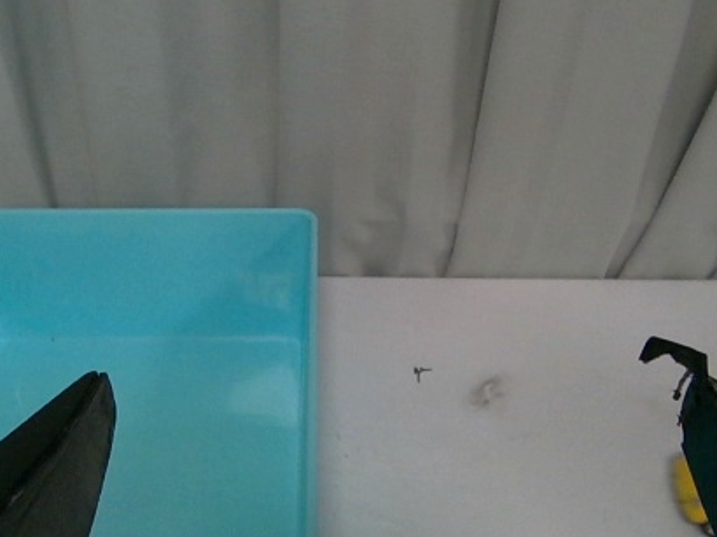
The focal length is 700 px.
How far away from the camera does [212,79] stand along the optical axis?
452 mm

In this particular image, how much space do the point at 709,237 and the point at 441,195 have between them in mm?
222

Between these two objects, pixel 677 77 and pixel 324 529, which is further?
pixel 677 77

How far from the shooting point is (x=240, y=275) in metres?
0.467

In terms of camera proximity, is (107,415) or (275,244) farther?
(275,244)

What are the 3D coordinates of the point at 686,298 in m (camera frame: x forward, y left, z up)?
(0.573, -0.262, -0.023)

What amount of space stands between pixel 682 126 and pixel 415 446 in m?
0.292

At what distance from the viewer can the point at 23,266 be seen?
1.490ft

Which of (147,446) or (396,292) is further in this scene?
(396,292)

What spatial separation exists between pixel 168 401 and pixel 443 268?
242 mm

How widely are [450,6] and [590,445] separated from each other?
28.3 centimetres

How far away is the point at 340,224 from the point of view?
1.737 ft

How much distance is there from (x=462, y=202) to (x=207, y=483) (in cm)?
26.8

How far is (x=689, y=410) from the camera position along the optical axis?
10.3cm

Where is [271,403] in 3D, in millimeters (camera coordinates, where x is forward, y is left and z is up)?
(449, 56, -86)

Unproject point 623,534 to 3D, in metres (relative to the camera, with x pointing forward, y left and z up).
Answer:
(0.392, -0.143, -0.144)

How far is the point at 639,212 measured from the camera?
0.540m

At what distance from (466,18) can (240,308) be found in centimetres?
24.3

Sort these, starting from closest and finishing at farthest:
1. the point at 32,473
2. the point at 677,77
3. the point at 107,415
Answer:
the point at 32,473, the point at 107,415, the point at 677,77

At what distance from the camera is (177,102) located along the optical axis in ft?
1.498

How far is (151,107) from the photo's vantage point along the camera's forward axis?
1.492 feet

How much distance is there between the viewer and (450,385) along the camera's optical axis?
476 mm

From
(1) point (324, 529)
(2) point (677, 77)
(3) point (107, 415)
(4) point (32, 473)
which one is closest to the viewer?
(4) point (32, 473)
